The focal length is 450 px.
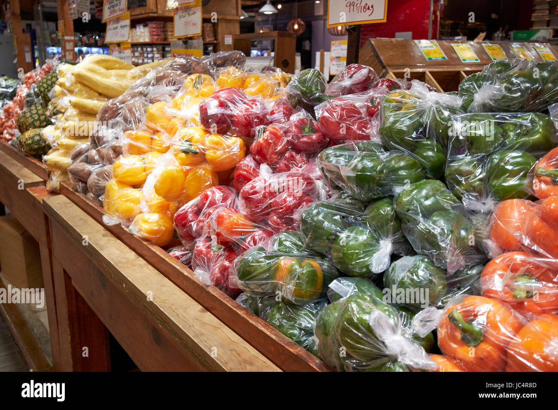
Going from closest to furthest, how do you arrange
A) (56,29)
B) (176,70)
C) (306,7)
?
(176,70) → (56,29) → (306,7)

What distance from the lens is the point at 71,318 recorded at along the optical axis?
2178 mm

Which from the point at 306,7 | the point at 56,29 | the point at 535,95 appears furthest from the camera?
the point at 306,7

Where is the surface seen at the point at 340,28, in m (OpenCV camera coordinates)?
(1.22, -3.52, 8.89)

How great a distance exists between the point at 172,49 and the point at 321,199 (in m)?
2.64

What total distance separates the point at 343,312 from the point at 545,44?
4.20 m

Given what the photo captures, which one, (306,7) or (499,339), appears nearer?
(499,339)

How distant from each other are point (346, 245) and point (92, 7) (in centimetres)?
1466

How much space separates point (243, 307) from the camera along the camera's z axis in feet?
3.63

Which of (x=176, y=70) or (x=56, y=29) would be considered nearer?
(x=176, y=70)

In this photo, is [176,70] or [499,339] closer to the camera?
[499,339]

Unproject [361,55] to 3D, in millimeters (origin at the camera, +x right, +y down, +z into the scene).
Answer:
(571, -1036, 3107)

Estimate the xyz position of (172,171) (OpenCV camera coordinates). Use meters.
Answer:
(-0.36, -0.11, 1.52)

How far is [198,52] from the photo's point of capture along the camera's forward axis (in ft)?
10.3

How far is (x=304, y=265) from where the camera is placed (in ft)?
3.26

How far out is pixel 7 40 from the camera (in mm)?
9523

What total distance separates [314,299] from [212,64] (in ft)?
6.08

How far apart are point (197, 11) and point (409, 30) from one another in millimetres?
4864

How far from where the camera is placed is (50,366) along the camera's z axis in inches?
109

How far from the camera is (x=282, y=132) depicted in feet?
4.78

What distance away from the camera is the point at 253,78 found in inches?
79.3

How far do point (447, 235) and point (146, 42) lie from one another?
7049mm

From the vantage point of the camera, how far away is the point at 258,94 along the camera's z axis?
1810 mm
